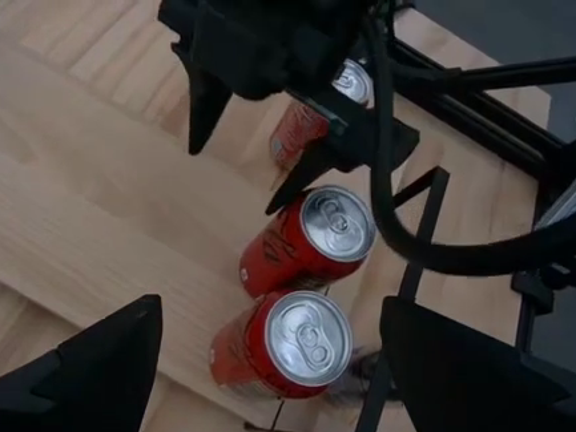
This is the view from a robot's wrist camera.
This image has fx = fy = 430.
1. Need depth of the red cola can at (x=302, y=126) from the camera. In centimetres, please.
I'd say 42.3 cm.
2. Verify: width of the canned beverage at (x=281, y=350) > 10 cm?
nope
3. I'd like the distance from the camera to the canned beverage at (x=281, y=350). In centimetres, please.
I'd say 24.2 cm.
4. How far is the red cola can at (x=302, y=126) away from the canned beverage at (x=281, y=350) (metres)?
They're about 0.255 m apart.
